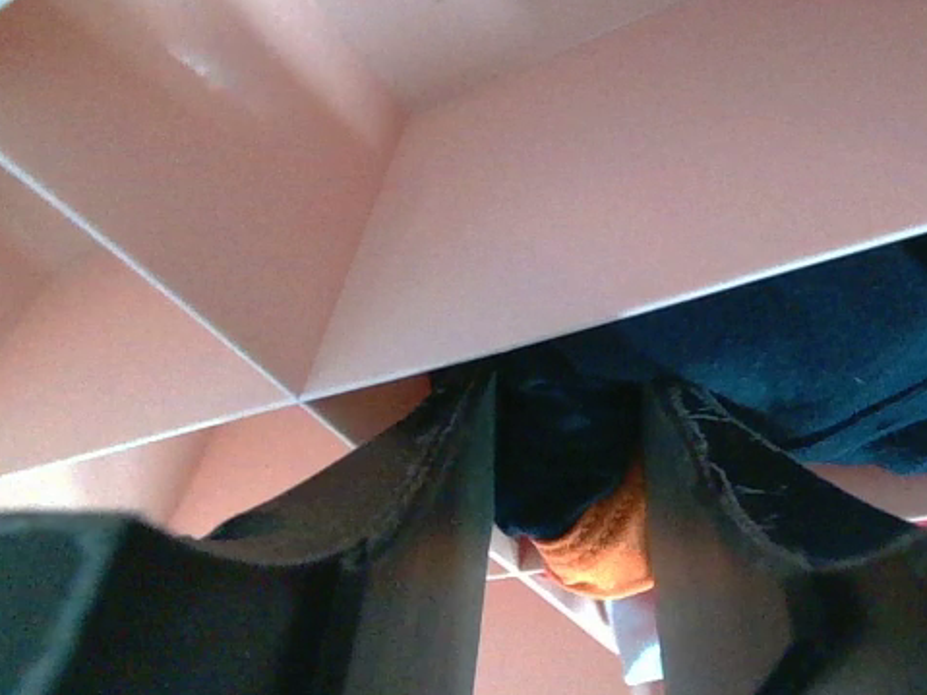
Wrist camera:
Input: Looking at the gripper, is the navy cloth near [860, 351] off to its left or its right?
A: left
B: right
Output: B
